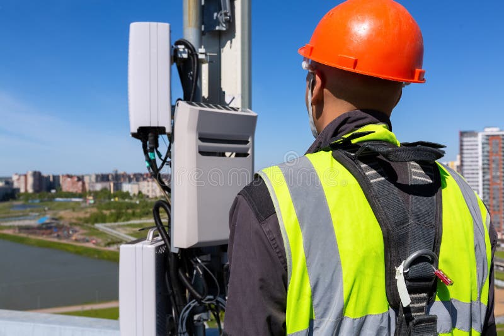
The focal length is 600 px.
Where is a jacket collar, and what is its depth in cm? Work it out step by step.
Location: (353, 126)
Opposite edges: (308, 148), (389, 119)
Apparent size = sqrt((389 - 308)**2 + (148 - 119)**2) = 86 px
Real size ~ 19.0 cm
Distance from the camera = focal length * real size / apparent size = 600 * 19.0 / 86 = 132.6 cm
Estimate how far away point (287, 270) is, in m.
1.274
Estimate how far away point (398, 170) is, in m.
1.296
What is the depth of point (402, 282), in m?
1.278
